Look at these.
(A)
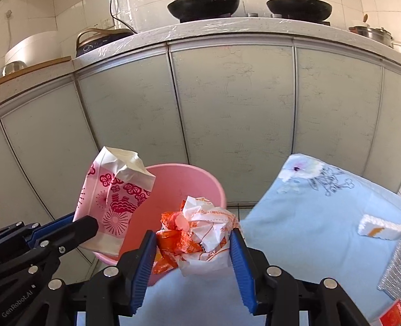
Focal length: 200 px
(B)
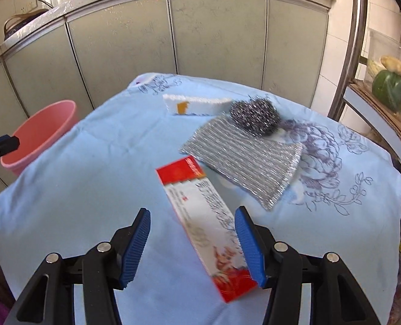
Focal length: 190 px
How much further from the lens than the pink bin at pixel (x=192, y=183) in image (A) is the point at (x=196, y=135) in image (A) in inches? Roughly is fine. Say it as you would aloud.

Thirteen inches.

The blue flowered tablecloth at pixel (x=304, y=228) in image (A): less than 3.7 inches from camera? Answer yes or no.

No.

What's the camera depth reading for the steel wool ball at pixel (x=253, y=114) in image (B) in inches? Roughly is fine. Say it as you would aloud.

Eight inches.

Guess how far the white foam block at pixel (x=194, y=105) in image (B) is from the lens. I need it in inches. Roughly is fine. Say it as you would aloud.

Ten inches.

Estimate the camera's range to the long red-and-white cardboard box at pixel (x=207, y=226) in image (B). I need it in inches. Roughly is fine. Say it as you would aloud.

Five inches.

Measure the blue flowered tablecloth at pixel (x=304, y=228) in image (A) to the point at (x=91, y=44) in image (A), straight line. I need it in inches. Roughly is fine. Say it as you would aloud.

Thirty-seven inches.

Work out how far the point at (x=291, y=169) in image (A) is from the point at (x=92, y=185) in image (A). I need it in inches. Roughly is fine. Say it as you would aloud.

Twelve inches.

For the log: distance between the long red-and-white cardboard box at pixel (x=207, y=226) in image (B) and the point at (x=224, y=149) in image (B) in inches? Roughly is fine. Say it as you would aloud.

Four inches.

